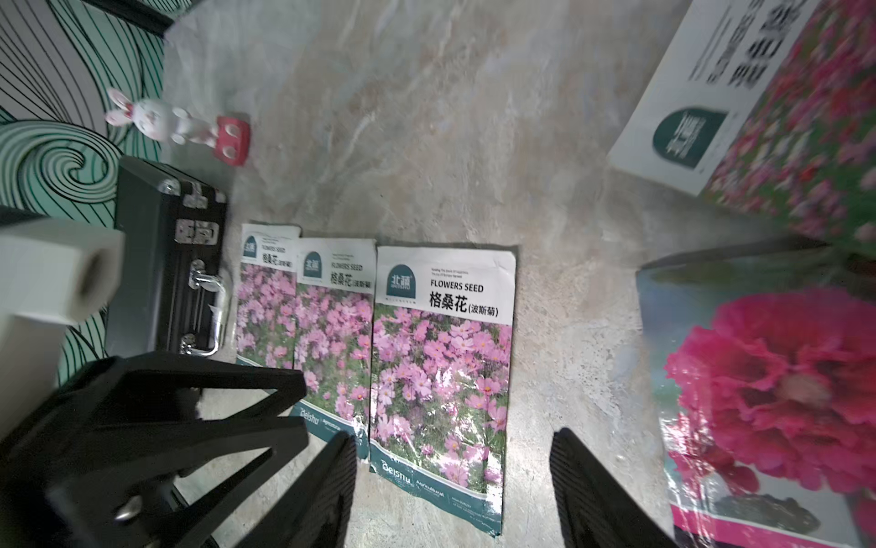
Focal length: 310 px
With the gripper at the image centre, which of its sides is more likely to bump the rabbit figurine, right or left?
Answer:
left
Which horizontal direction in the camera image points from the magenta hollyhock packet @ [445, 292] toward the rabbit figurine: right or left?
Answer:
left
When rendering a z-buffer whose values increase with distance from the camera, which has the larger value, the magenta hollyhock packet @ [445, 292] or the rabbit figurine?
Answer:
the rabbit figurine
If someone said the rabbit figurine is farther from the camera than the magenta hollyhock packet @ [445, 292], would they be wrong or right?
Answer:
right
